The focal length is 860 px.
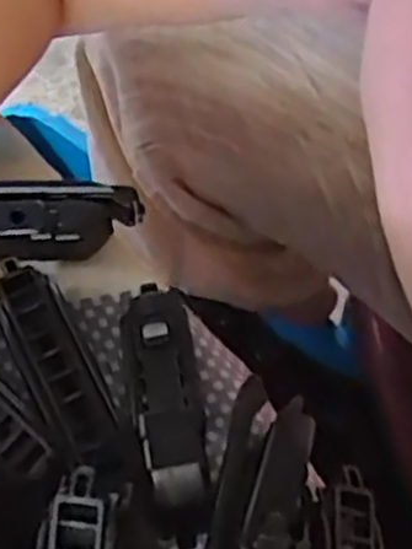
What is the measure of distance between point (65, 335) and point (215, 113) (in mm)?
204

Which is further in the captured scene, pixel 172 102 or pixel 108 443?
pixel 172 102

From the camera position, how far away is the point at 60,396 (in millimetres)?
258

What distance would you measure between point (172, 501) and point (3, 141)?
0.485 feet

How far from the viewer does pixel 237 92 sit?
0.428m

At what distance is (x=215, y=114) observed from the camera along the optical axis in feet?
1.432

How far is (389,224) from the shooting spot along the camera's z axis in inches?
14.02

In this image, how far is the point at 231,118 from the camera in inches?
17.35

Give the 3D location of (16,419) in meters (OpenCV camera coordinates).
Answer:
(-0.055, 0.042, 0.256)

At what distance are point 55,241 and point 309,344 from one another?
0.559 m

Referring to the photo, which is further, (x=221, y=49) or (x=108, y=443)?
(x=221, y=49)

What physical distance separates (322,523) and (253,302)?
1.511 feet

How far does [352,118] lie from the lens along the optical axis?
44.2cm

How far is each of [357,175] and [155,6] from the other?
0.171m

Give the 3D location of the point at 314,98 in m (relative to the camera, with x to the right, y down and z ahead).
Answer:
(0.055, -0.090, 0.436)

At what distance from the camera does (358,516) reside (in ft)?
0.822

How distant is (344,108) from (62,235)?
210mm

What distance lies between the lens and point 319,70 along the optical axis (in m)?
0.438

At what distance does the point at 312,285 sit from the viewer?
0.693m

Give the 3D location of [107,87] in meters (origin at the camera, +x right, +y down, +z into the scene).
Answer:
(-0.054, -0.103, 0.466)
